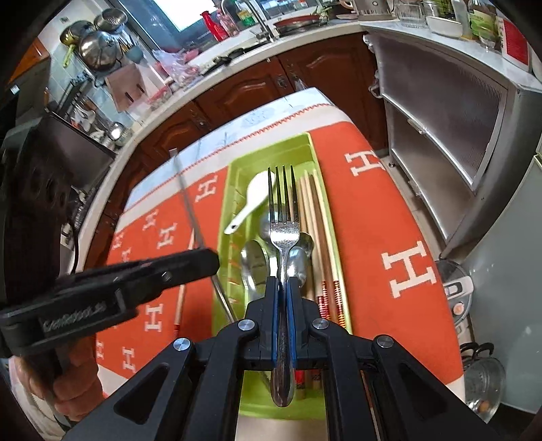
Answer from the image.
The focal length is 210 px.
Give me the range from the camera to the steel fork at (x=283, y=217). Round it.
15 cm
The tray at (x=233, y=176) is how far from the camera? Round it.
27 cm
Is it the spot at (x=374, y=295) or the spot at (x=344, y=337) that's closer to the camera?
the spot at (x=344, y=337)
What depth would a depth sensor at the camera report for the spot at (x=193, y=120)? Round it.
72 cm
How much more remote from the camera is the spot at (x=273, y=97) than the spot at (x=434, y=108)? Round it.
32 cm
